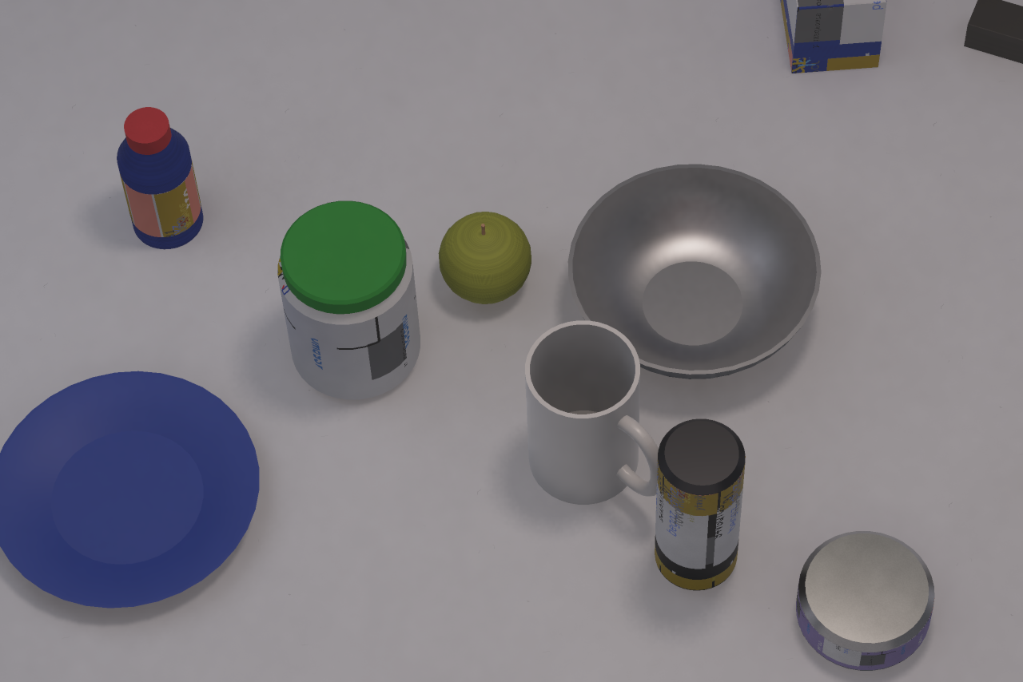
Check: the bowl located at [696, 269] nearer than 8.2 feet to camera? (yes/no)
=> Yes
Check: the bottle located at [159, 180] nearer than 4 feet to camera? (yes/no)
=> No
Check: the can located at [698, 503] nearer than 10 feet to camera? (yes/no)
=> Yes
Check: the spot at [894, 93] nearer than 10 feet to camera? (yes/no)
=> Yes
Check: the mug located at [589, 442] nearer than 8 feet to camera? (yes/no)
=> Yes
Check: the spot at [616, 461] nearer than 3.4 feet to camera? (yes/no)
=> No
